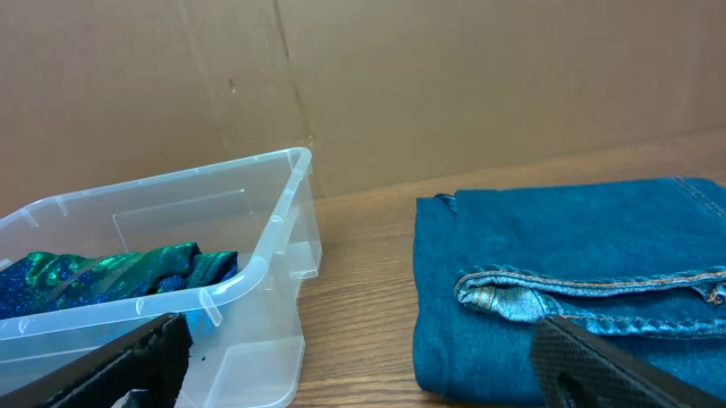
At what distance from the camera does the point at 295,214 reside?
0.345m

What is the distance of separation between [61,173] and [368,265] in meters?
0.596

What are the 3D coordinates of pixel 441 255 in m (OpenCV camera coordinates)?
(0.075, 0.048, 0.336)

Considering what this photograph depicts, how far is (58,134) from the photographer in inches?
24.36

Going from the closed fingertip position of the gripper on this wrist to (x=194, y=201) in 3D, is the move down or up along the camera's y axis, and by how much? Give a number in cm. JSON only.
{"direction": "up", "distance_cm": 3.7}

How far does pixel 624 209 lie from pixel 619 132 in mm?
288

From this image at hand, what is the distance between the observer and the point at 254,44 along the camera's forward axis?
0.552m

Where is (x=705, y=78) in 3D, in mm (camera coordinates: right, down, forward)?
(515, -185, 545)

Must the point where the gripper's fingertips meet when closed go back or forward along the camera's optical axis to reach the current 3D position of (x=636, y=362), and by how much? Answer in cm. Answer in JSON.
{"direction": "back", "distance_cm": 2.8}

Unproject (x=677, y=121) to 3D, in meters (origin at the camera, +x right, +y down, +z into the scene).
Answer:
(0.499, -0.127, 0.572)

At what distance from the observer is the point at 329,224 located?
54.6 centimetres

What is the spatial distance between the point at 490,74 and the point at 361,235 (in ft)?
1.031

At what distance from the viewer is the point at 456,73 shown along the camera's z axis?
0.557m

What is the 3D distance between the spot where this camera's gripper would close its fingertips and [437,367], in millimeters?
188

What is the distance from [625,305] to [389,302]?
0.198 m

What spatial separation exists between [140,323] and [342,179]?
441 millimetres

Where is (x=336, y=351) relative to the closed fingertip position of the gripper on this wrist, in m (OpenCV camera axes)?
(-0.021, 0.099, 0.235)

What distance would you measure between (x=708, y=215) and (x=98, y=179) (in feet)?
2.789

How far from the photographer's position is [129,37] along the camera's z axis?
1.814 feet

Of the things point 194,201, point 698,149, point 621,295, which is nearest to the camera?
point 621,295

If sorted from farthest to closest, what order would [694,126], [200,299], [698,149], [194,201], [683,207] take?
[694,126] → [698,149] → [194,201] → [683,207] → [200,299]

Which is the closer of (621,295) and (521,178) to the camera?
(621,295)

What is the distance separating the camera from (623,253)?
0.998 ft

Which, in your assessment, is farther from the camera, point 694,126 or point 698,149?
point 694,126

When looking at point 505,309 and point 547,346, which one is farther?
point 505,309

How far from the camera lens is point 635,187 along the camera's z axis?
0.397 meters

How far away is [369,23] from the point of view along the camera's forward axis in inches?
21.06
